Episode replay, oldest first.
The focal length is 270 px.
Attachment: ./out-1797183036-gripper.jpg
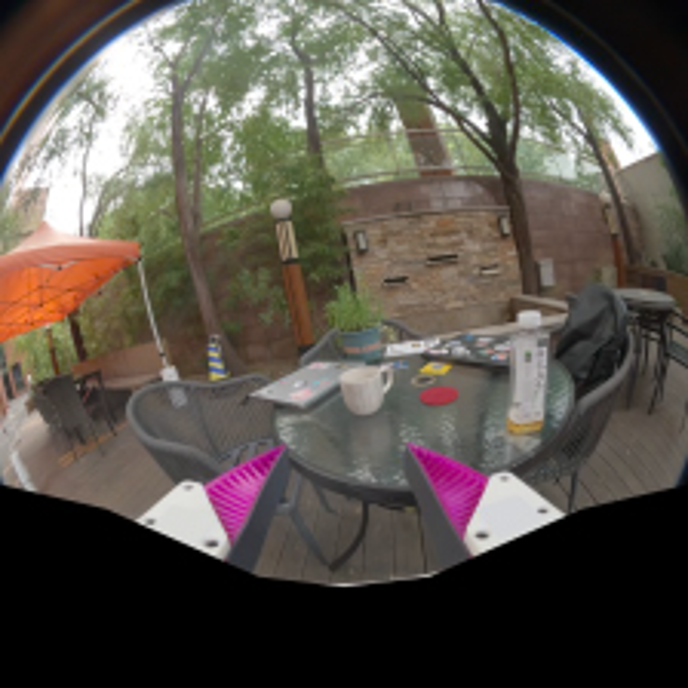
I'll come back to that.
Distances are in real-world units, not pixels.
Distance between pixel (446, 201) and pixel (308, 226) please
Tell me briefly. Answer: Looks like 1.93 m.
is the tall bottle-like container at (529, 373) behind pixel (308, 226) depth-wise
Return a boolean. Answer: False
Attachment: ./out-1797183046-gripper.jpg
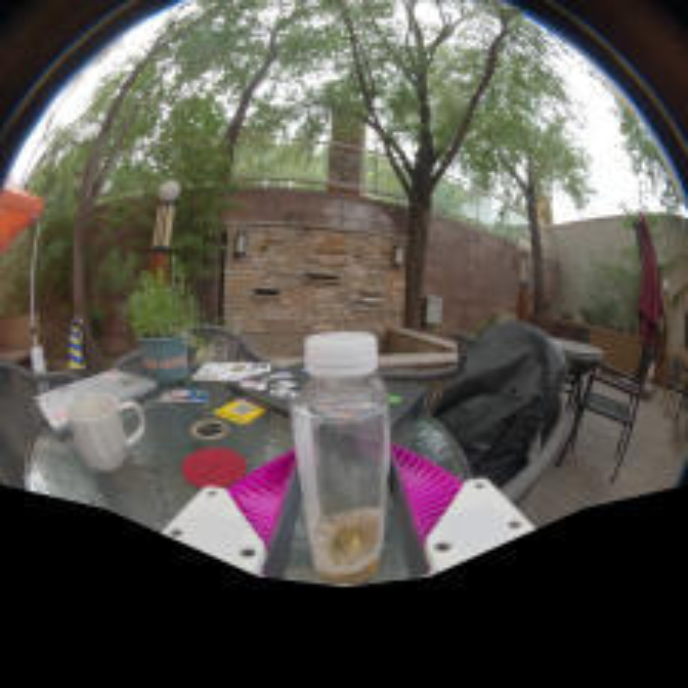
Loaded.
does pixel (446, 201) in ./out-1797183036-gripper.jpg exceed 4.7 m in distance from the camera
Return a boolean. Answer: False
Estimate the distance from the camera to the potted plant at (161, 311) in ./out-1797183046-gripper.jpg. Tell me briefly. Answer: Estimated at 0.52 m.
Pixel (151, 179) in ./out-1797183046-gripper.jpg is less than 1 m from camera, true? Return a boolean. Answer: False
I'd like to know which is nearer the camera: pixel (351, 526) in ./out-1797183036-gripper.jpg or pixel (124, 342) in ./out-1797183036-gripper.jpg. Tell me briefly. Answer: Pixel (351, 526) in ./out-1797183036-gripper.jpg, it seems.
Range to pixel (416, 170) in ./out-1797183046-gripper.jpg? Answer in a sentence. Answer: Pixel (416, 170) in ./out-1797183046-gripper.jpg sits about 3.12 m away.
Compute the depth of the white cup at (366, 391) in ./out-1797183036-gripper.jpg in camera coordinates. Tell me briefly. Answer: Around 0.53 m.
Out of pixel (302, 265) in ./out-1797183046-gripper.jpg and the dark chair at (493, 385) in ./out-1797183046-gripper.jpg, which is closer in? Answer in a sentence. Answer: That's the dark chair at (493, 385) in ./out-1797183046-gripper.jpg.
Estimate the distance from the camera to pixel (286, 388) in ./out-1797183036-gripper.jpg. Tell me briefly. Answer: About 0.73 m from the camera.
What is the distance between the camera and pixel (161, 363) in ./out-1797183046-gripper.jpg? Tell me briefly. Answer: Roughly 0.52 m.
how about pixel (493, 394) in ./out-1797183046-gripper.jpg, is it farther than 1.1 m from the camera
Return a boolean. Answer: False
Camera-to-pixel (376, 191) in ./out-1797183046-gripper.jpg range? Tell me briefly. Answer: About 3.44 m from the camera.
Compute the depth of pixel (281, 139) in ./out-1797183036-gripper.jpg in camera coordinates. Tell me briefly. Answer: 2.80 m or so.
